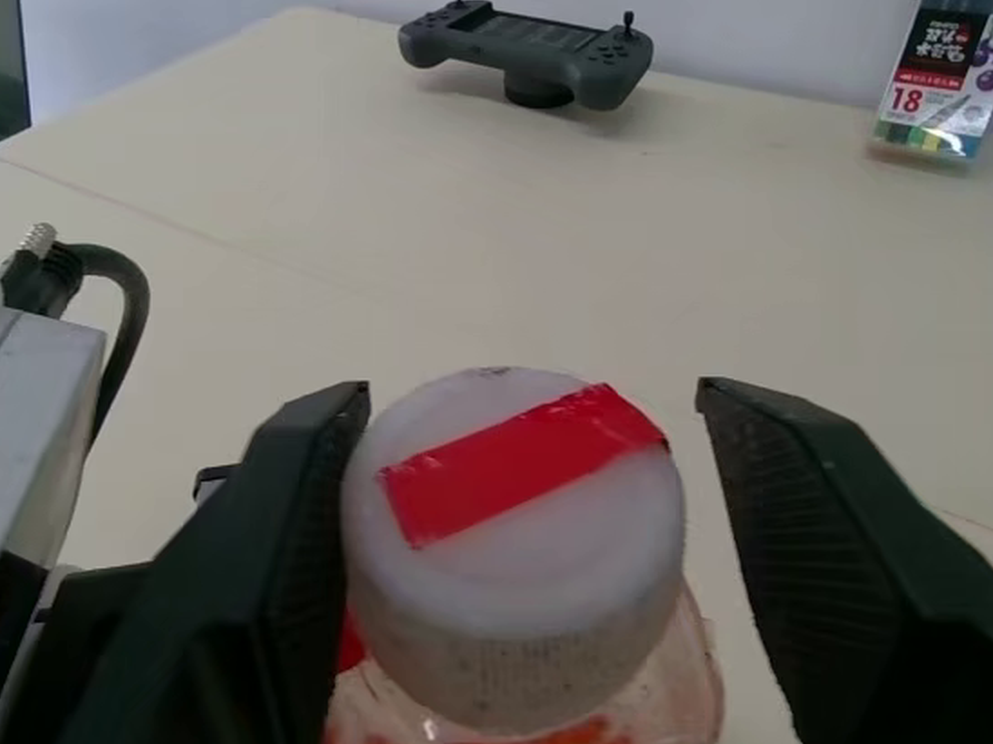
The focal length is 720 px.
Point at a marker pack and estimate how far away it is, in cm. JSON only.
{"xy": [964, 40], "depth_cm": 46.1}
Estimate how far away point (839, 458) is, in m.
0.07
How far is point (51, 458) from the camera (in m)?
0.08
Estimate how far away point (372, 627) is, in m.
0.08
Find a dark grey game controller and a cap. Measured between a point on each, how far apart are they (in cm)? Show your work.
Dark grey game controller: pixel (526, 51), depth ≈ 55.0 cm
Cap: pixel (510, 534), depth ≈ 7.5 cm
Offset in the image plane ≈ 24.6 cm
Depth offset = 55.0 - 7.5 = 47.5 cm
Total distance = √(offset in the image plane² + depth offset²) = √(24.6² + 47.5²) = 53.5 cm
